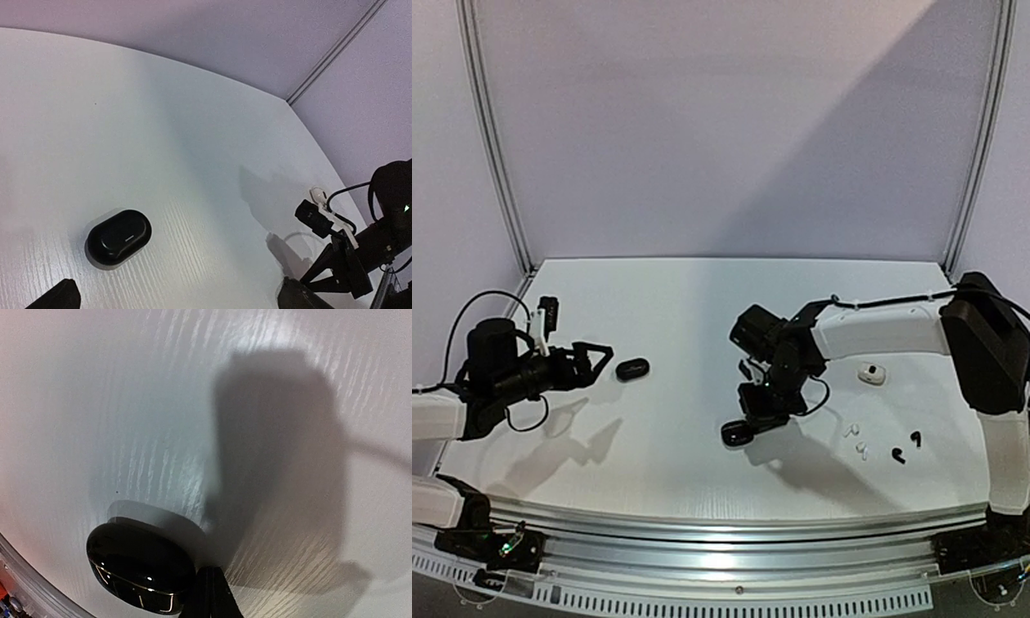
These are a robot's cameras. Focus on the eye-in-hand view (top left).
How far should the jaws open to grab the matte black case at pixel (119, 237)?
0.040 metres
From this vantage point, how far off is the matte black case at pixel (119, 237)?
0.206 metres
